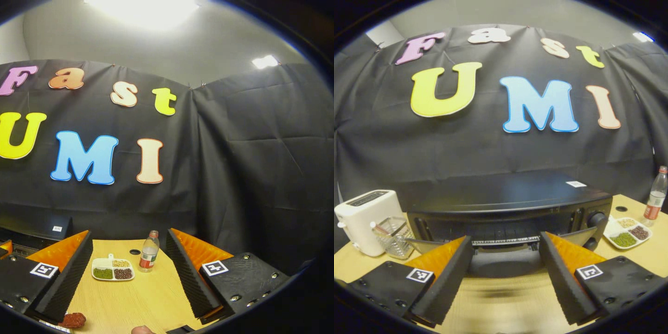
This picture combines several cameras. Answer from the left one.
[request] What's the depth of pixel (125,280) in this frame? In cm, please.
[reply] 35.4 centimeters.
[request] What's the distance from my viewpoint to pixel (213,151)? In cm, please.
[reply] 95.6 centimeters.
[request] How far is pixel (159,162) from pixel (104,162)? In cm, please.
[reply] 32.0 centimeters.
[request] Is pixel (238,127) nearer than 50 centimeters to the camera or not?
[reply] No.
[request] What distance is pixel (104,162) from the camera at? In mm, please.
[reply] 705 millimeters.
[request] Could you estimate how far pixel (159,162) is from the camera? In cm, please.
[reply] 87.3 centimeters.
